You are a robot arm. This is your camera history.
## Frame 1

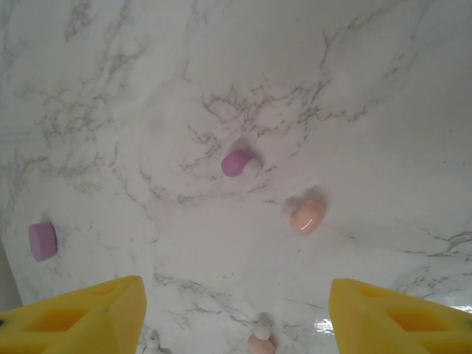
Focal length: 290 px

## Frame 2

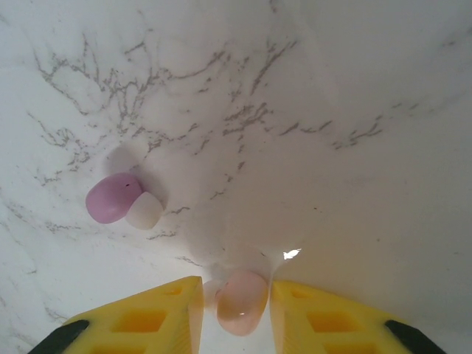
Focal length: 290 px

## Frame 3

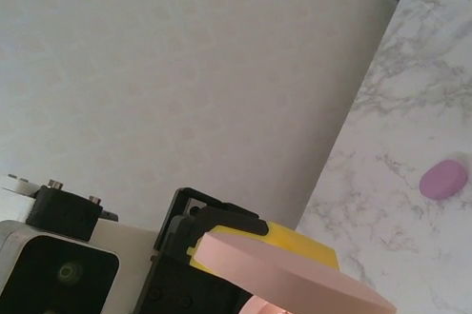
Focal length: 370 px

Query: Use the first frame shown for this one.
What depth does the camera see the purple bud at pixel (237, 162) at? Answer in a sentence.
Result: I'd say 18.2 cm.
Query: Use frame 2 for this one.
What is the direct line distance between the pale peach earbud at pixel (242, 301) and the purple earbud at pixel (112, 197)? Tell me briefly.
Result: 5.1 cm or so.
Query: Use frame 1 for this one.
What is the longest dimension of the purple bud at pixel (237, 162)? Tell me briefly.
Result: Roughly 2.1 cm.
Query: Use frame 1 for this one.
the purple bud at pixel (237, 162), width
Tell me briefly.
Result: roughly 1.3 cm
